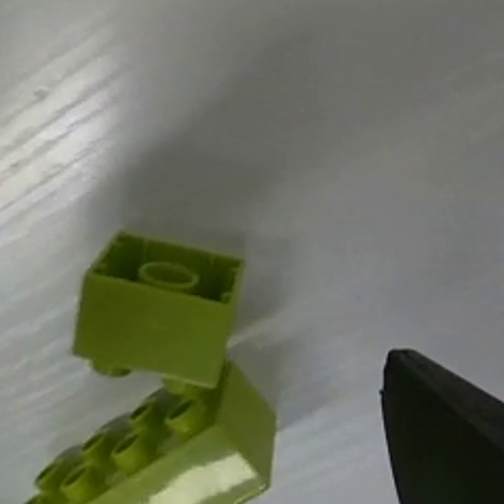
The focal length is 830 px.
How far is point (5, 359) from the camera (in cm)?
21.3
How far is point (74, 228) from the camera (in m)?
0.20
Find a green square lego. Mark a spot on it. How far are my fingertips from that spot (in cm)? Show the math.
Where the fingertips would meet: pixel (144, 368), depth ≈ 14.9 cm
Green square lego: pixel (161, 300), depth ≈ 17.1 cm
Ahead = object depth − fingertip depth = 17.1 − 14.9 = 2.2 cm
Right of the fingertips ≈ 0.3 cm
Down from the fingertips ≈ -1.1 cm
Distance = √(ahead² + right² + down²) = √(2.2² + 0.3² + (-1.1)²) = 2.5 cm
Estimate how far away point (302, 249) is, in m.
0.19
